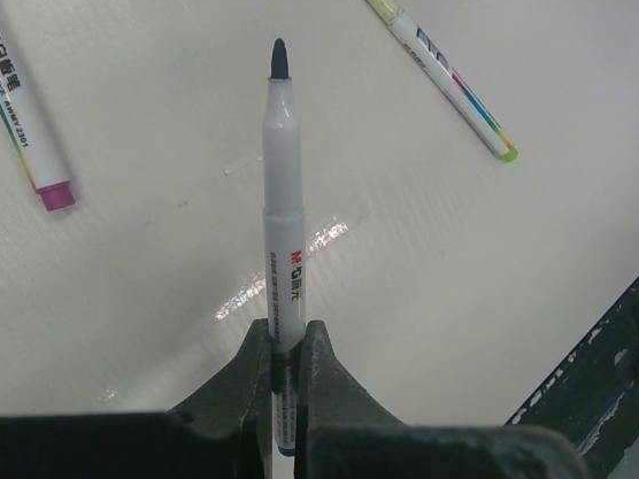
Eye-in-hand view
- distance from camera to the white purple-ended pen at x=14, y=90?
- 13.3 cm, roughly.
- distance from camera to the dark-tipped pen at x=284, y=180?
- 9.7 cm, roughly.
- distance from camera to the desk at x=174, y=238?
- 16.6 cm, roughly.
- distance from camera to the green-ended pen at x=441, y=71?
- 21.3 cm, roughly.
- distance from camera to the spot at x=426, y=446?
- 3.1 cm, roughly.
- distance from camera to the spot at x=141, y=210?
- 16.0 cm, roughly.
